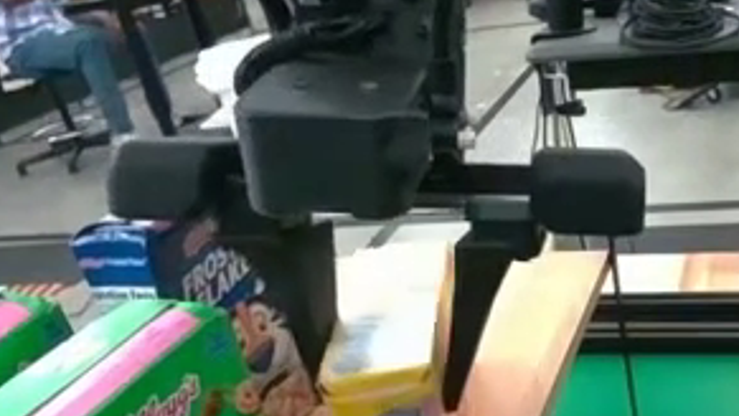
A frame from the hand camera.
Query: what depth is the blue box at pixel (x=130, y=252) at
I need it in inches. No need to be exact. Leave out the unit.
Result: 14
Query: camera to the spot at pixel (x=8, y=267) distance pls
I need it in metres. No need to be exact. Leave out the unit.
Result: 3.61
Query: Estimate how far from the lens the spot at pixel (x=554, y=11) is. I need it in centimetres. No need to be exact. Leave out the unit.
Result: 106
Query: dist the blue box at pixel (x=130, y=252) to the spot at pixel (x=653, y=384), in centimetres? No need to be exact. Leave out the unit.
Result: 41
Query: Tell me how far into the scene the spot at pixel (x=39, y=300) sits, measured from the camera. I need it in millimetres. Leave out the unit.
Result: 296
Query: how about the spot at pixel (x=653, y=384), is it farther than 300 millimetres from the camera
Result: yes
